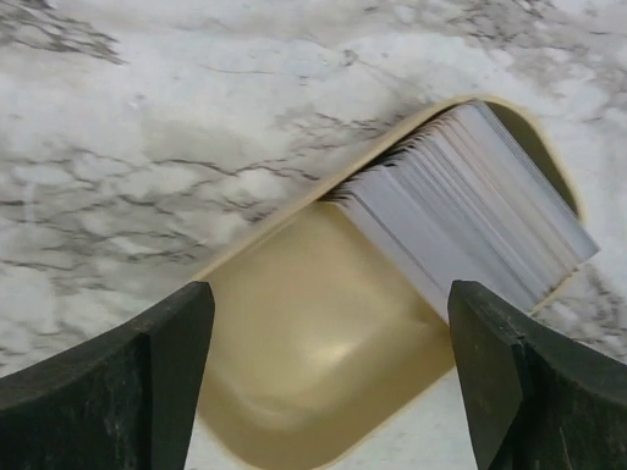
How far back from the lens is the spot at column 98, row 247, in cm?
It's roughly 24.9 cm from the lens.
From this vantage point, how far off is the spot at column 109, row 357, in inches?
I'd say 3.6 in.
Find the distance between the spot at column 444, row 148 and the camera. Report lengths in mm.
It's about 202 mm away.
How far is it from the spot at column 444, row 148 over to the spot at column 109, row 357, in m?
It's about 0.149 m.
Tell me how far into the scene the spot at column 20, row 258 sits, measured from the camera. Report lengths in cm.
Roughly 24.6 cm from the viewpoint.
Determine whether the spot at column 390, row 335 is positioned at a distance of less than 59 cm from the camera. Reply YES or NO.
YES.
